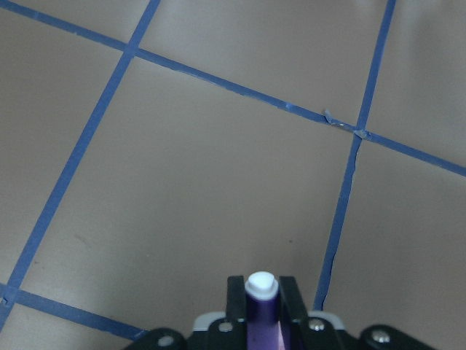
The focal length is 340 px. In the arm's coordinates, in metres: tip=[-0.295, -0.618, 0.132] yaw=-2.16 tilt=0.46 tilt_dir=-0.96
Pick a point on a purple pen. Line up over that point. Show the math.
Purple pen: pixel (261, 286)
Going straight down, the gripper lands at: (261, 297)
Gap right in the image ≈ -0.005 m
Gap up in the image ≈ 0.005 m
Image right, in the arm's axes = (cos(yaw), sin(yaw)) = (cos(-2.16), sin(-2.16)) = (-0.556, -0.831)
Image up, in the arm's axes = (-sin(yaw), cos(yaw)) = (0.831, -0.556)
Move = gap right × image right + gap up × image up = -0.005 × (-0.556, -0.831) + 0.005 × (0.831, -0.556) = (0.007, 0.001) m
Target = tip + move = (-0.295, -0.618) + (0.007, 0.001) = (-0.288, -0.617) m
Distance to move = √(0.007² + 0.001²) = 0.007 m
Already lined up (within 0.02 m)? 0.007 < 0.02, so yes
